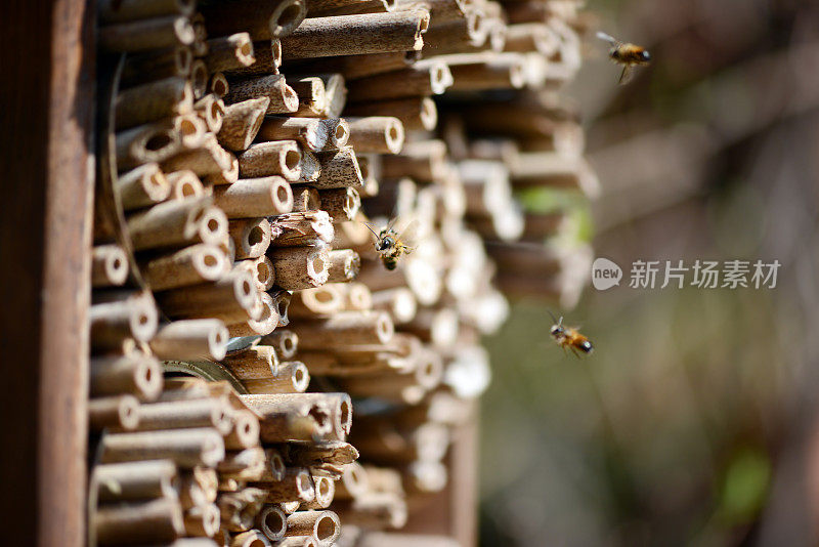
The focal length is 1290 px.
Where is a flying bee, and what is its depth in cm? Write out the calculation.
Location: (626, 55)
Opposite edges: (599, 32), (639, 66)
Size in pixels = √((639 - 599)² + (66 - 32)²) = 52 px
True size ≈ 1.3 cm
Distance = focal length × true size / size in pixels = 1290 × 1.3 / 52 = 32.2 cm
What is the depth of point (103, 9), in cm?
22.5
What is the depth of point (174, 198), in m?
0.231
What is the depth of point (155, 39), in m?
0.223
